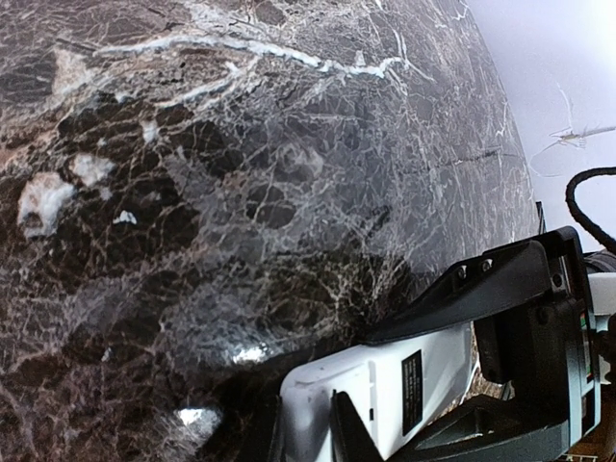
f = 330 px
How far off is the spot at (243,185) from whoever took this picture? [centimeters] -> roughly 10.2 cm
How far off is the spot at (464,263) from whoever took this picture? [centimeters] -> roughly 15.0 cm
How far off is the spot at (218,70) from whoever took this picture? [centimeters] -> roughly 9.9 cm
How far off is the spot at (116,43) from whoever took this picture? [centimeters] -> roughly 7.6 cm
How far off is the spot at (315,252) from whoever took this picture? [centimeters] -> roughly 12.0 cm
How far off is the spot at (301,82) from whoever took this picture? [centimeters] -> roughly 12.5 cm
